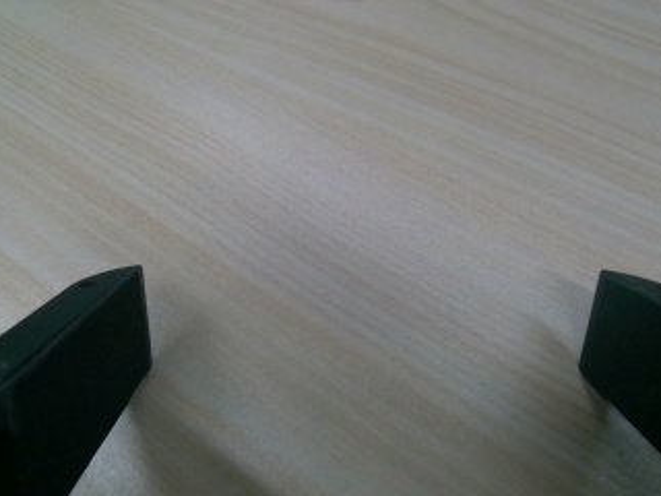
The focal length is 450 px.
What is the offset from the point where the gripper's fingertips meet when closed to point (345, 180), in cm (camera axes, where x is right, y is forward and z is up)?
(-0.2, 0.8, 2.4)

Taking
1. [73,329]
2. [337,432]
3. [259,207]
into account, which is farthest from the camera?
[259,207]

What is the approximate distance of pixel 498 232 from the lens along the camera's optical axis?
114 mm

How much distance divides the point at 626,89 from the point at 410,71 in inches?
2.57

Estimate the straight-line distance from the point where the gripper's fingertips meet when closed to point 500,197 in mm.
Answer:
44

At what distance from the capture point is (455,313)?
0.10 meters

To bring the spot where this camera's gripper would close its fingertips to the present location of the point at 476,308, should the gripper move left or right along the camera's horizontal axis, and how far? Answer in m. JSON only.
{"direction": "right", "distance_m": 0.028}

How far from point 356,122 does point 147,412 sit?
9.2 centimetres

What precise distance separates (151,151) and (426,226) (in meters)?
0.08

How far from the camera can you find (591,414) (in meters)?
0.10

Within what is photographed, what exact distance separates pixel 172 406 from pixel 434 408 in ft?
0.18

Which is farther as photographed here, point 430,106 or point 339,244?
point 430,106

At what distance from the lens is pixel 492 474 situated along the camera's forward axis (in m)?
0.09

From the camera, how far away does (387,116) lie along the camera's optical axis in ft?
0.43

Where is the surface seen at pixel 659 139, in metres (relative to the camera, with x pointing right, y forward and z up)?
(0.093, 0.128, 0.031)

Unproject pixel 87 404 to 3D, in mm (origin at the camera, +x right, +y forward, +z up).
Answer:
(-36, 65, -23)

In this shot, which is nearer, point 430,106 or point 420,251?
point 420,251

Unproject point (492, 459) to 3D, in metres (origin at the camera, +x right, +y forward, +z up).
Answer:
(0.032, 0.090, -0.043)

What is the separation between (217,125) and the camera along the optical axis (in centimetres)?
12.8

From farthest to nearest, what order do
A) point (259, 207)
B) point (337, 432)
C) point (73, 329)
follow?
point (259, 207), point (337, 432), point (73, 329)

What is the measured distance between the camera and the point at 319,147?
0.12 m

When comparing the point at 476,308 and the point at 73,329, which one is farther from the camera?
the point at 476,308

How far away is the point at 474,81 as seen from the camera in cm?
13.7

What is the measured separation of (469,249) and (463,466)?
0.161 ft

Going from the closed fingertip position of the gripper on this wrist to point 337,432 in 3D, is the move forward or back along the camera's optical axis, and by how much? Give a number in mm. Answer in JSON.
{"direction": "back", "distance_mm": 20}

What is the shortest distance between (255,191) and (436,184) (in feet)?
0.16

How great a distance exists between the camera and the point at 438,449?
0.09 meters
